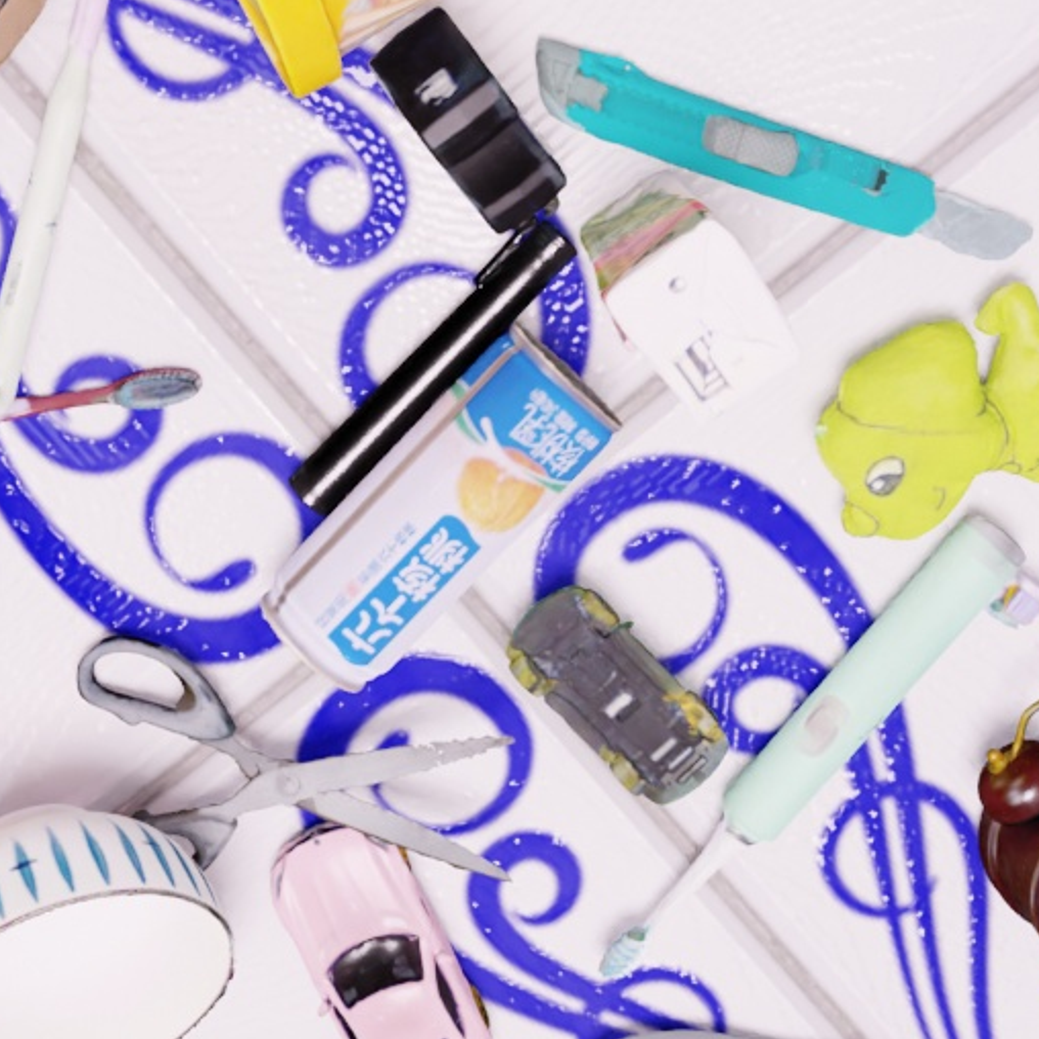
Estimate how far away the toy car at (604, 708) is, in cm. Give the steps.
Edge pixels: (528, 609), (702, 783)
True size parallel to the image plane: about 9.0 cm
Apparent size = sqrt((702 - 528)^2 + (783 - 609)^2) = 246 px
Focal length: about 1880 px
Depth = focal length * true size / apparent size = 1880 * 9.0 / 246 = 68.8 cm
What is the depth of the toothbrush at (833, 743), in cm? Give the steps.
Edge pixels: (1008, 533), (600, 973)
True size parallel to the image plane: about 22.3 cm
Apparent size = sqrt((1008 - 600)^2 + (973 - 533)^2) = 600 px
Depth = focal length * true size / apparent size = 1880 * 22.3 / 600 = 69.9 cm
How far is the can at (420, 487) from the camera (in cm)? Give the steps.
Edge pixels: (570, 372), (296, 651)
True size parallel to the image plane: about 13.7 cm
Apparent size = sqrt((570 - 296)^2 + (651 - 372)^2) = 391 px
Depth = focal length * true size / apparent size = 1880 * 13.7 / 391 = 65.9 cm
